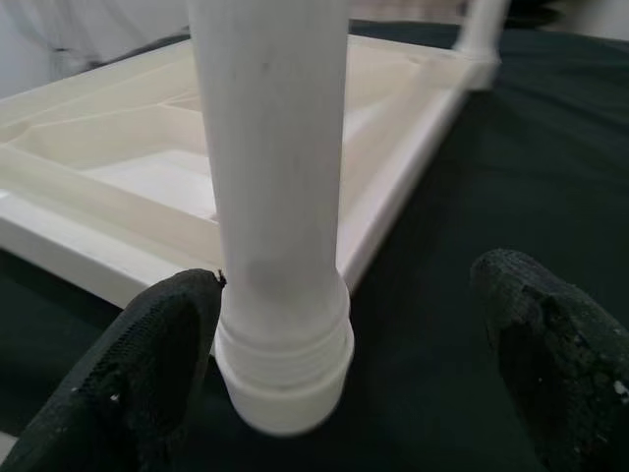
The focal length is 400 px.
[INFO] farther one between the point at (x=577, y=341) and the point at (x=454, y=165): The point at (x=454, y=165)
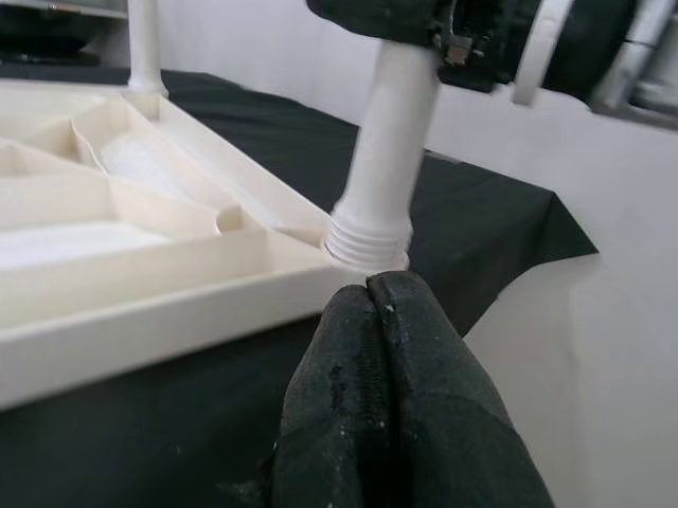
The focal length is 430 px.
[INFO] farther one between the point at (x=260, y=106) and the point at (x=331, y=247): The point at (x=260, y=106)
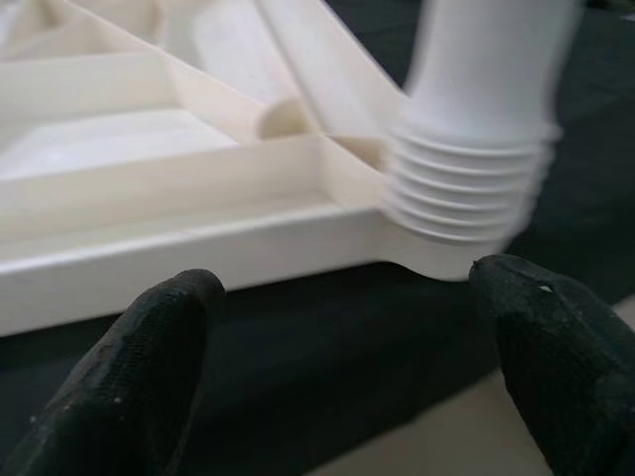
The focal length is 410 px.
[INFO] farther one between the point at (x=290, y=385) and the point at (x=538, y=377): The point at (x=290, y=385)
